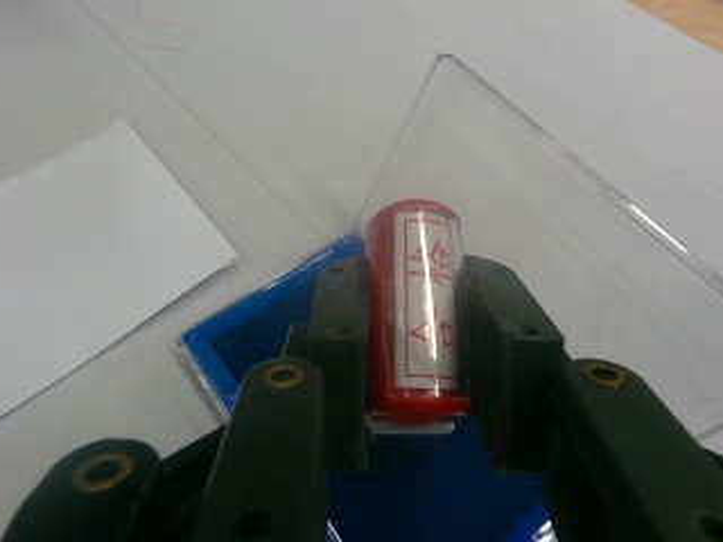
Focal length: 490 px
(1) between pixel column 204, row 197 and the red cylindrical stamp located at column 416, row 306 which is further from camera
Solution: pixel column 204, row 197
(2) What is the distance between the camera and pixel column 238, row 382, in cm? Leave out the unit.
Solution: 18.0
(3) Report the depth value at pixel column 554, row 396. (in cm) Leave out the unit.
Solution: 7.2
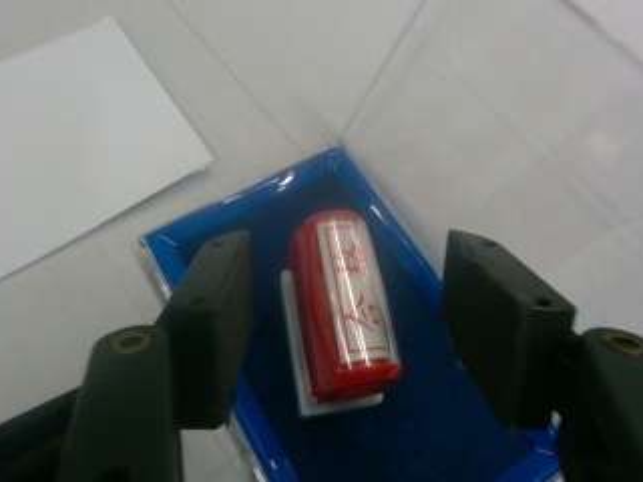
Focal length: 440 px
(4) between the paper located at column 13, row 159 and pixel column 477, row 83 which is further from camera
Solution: pixel column 477, row 83
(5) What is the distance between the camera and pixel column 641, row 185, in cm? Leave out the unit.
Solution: 20.2
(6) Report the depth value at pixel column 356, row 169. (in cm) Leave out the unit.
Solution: 17.1
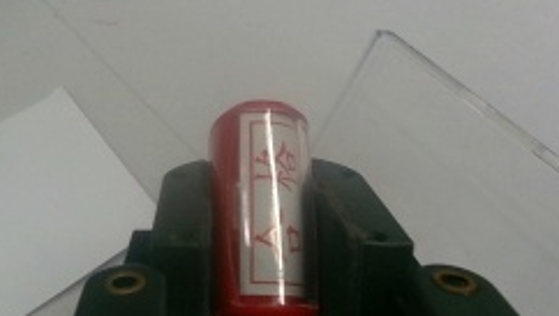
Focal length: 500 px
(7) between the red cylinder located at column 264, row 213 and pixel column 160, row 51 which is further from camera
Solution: pixel column 160, row 51
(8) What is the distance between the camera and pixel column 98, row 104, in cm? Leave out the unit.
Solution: 26.4
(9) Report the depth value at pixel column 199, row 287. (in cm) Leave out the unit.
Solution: 7.4
